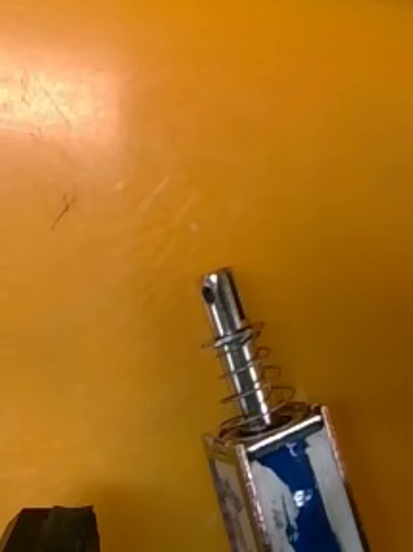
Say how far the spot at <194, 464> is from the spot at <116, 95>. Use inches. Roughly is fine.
2
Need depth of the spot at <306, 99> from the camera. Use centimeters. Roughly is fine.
12
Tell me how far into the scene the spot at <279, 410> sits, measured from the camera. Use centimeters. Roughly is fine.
12
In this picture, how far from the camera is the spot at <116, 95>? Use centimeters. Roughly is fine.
12
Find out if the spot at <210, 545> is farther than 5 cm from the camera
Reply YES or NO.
YES.
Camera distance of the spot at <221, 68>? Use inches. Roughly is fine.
5
